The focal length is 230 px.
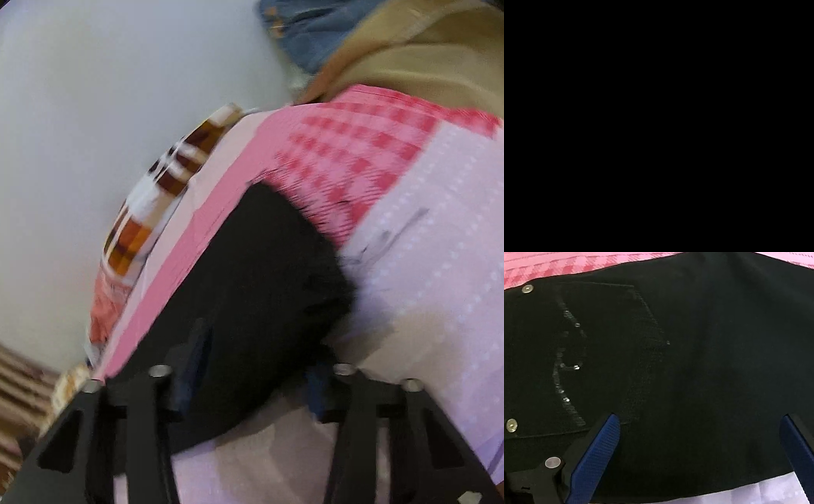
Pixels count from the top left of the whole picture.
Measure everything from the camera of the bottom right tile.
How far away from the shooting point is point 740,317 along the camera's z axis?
179 mm

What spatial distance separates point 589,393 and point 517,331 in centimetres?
8.0

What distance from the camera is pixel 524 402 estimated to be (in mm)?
148

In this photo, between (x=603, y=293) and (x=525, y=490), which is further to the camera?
(x=603, y=293)

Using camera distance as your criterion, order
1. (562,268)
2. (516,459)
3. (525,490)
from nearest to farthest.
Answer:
(525,490), (516,459), (562,268)

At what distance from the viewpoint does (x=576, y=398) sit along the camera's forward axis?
0.154 m

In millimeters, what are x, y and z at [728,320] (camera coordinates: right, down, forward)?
(56, -47, 178)

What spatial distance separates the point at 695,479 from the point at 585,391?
9.5 cm

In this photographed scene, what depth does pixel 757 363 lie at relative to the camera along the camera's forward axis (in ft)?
0.552

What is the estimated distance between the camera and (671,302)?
17.7 cm

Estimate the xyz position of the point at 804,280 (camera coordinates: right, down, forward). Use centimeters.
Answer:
(16.2, -10.9, 20.5)

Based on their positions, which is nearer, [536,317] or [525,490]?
[525,490]

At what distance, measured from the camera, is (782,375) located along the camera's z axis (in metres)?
0.165

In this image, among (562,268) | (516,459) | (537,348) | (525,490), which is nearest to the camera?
(525,490)

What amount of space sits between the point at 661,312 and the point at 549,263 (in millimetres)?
172

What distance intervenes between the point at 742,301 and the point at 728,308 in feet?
0.055

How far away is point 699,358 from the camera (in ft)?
0.549

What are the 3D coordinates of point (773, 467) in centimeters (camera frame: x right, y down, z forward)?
(7.9, 6.8, 14.4)

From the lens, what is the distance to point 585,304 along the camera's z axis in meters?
0.168

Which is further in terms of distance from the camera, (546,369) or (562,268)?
(562,268)

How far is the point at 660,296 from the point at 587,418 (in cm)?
10.8

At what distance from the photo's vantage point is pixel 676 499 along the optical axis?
144 mm

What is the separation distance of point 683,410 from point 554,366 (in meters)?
0.097
